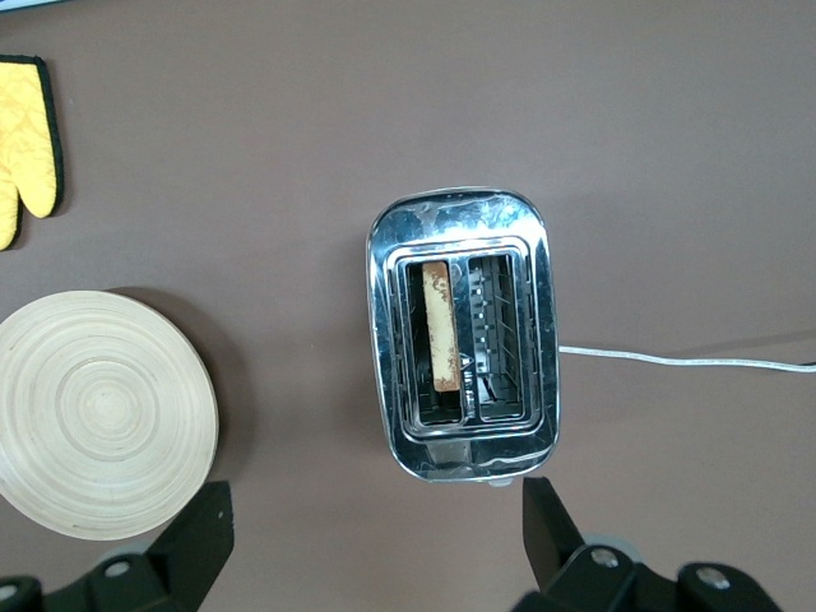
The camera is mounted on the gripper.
How long is the toaster at pixel [536, 346], in centimetres? Tell me briefly.
=> Maybe 24.9 centimeters.
Let's figure out how wide the toaster at pixel [536, 346] is. Use centimetres. Tell me briefly.
=> Looks like 15.6 centimeters.
For my depth test, please say which of the toaster at pixel [536, 346] and the plate at pixel [102, 413] is the farther object. Answer in a sentence.
=> The plate is more distant.
How far do you reckon the toast at pixel [440, 327] is from the toaster at pixel [536, 346], in centimetres? Tell me briefly.
=> Looks like 8.4 centimeters.
